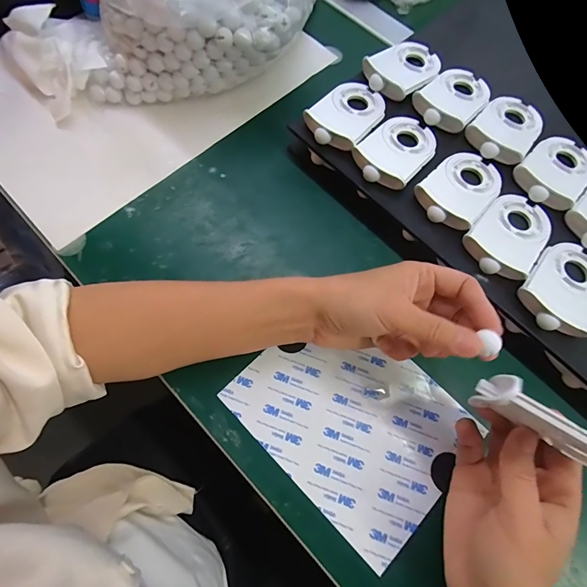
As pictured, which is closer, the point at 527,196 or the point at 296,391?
the point at 296,391

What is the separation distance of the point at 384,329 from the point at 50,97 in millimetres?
423

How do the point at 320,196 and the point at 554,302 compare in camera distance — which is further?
the point at 320,196

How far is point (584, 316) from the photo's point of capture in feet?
0.963

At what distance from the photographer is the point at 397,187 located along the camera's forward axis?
0.336 m

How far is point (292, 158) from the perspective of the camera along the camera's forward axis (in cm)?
39.7

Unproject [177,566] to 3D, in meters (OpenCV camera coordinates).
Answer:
(-0.109, 0.258, 0.351)

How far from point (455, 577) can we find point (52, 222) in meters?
0.503

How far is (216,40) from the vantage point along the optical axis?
0.340 meters

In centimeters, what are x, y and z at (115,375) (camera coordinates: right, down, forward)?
(-13.3, 6.1, 27.8)

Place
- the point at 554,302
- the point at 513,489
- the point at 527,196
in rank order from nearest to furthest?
1. the point at 513,489
2. the point at 554,302
3. the point at 527,196

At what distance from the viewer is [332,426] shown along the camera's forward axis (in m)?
0.296

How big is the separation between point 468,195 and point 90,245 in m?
0.348

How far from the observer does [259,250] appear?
0.354 m

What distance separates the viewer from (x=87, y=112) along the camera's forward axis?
15.68 inches

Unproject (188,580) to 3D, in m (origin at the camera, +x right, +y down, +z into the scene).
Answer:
(-0.098, 0.267, 0.345)

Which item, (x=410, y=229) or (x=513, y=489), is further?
(x=410, y=229)

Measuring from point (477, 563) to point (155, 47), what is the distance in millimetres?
486

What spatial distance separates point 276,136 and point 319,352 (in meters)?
0.243

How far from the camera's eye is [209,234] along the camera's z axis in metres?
0.355

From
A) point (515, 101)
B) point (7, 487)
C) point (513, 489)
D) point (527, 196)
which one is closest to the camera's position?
point (513, 489)

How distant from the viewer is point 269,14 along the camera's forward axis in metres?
0.341

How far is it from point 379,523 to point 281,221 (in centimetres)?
26.8
